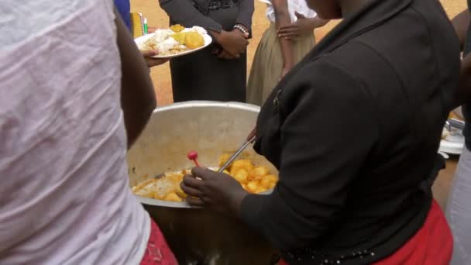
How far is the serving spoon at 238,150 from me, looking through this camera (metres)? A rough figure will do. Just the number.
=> 1.8
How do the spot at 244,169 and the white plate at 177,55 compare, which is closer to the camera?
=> spot at 244,169
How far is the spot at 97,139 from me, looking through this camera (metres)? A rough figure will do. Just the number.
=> 1.2
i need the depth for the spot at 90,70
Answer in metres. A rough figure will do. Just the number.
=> 1.1
